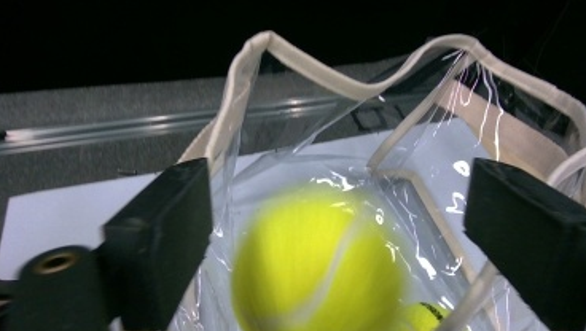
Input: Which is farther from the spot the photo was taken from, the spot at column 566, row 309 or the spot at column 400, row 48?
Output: the spot at column 400, row 48
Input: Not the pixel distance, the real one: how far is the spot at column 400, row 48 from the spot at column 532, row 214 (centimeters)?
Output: approx. 150.3 centimeters
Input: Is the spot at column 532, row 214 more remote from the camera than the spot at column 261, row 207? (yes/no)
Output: no
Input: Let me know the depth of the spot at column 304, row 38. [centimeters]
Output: approx. 130.9 centimeters
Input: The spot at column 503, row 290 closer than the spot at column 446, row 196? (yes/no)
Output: yes
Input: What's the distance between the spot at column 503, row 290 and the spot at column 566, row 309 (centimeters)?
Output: approx. 28.4 centimeters
